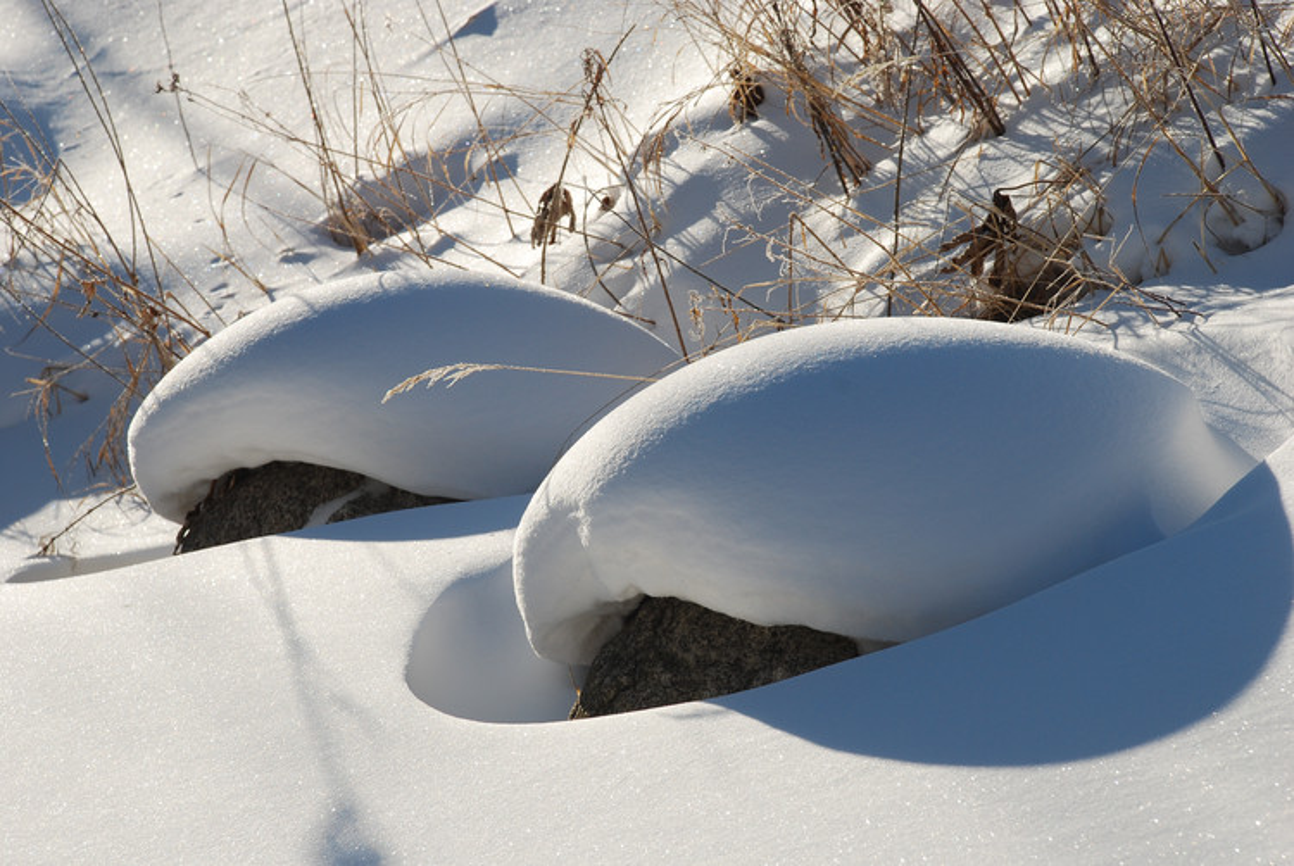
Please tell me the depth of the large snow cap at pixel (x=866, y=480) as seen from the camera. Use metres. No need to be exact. About 2.55 metres from the camera.
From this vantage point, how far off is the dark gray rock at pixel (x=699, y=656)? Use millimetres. Roughly 2764 millimetres from the viewpoint.
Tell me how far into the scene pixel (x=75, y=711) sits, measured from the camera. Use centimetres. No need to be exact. About 268 centimetres from the camera.
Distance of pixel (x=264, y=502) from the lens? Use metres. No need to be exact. 3.52 metres from the camera.
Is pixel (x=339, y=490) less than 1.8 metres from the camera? Nope.
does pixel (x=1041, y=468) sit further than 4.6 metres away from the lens Nope.
